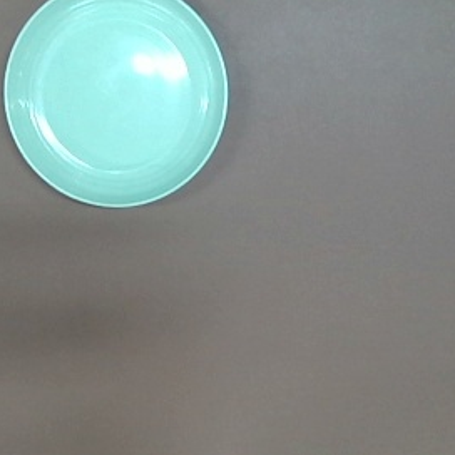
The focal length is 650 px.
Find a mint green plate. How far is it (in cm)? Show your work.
Location: (114, 72)
Edge pixels: (5, 92), (226, 92)
Size in pixels = 226 - 5 = 221 px
Actual size ~ 19.5 cm
Depth = focal length * actual size / size in pixels = 650 * 19.5 / 221 = 57.4 cm
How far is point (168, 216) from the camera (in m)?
0.61
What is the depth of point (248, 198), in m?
0.61
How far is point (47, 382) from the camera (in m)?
0.65
